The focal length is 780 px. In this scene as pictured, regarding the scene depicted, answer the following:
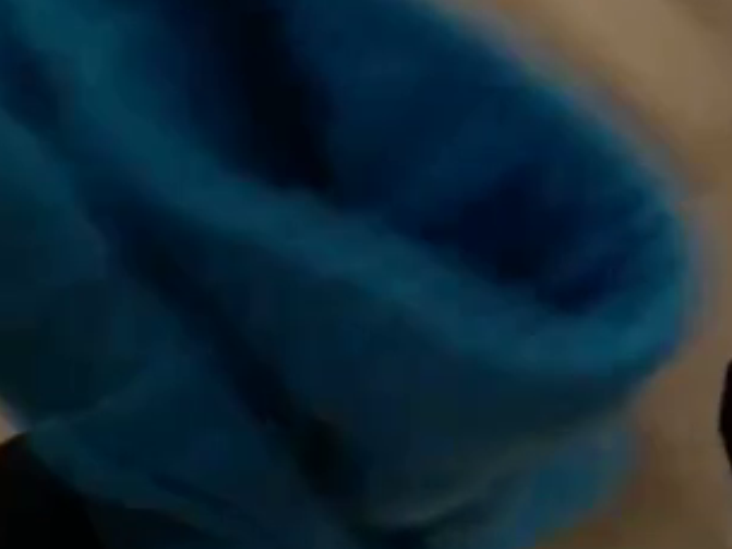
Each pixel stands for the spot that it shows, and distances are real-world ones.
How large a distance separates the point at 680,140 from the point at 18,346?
0.329 metres

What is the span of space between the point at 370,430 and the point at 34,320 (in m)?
0.030

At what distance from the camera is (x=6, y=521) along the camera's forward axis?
2.48 inches

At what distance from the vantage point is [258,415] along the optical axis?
7.1 cm

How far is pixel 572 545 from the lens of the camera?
10.67 inches

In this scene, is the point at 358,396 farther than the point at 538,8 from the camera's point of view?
No

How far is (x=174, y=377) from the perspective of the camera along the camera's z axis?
69 mm

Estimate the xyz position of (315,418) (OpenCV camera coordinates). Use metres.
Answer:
(-0.004, 0.013, 0.071)

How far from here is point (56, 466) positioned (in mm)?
72

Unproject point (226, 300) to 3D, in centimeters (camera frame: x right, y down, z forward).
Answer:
(-1.2, 0.2, 6.6)

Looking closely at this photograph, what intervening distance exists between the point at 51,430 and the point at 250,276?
0.081 ft

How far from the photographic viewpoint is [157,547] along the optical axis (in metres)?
0.079

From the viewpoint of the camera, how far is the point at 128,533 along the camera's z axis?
79 millimetres

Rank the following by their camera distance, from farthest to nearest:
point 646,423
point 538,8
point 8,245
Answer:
point 538,8 > point 646,423 > point 8,245

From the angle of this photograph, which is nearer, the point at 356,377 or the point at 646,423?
the point at 356,377

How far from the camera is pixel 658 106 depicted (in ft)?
1.165

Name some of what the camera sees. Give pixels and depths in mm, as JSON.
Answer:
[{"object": "blue cloth", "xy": [214, 226], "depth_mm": 63}]

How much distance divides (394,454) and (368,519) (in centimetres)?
1.2
